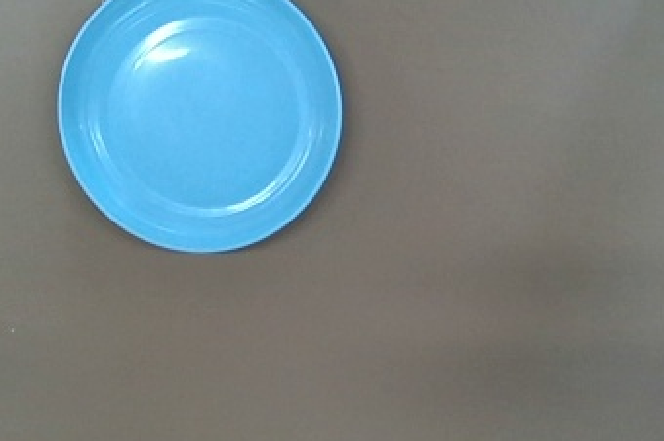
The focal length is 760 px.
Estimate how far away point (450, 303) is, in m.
0.576
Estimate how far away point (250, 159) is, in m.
0.553
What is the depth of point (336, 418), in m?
0.589
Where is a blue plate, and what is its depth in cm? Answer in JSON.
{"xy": [200, 88], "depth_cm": 54.7}
